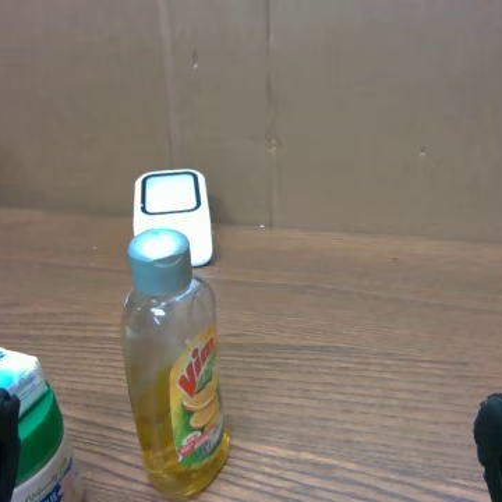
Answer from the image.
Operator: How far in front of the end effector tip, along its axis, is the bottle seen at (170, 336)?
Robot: 12 centimeters
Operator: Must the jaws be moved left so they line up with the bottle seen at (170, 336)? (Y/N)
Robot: Y
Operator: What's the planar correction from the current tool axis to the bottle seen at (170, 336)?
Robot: left 5 centimeters, then down 7 centimeters
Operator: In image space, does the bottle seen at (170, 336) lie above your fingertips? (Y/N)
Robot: Y
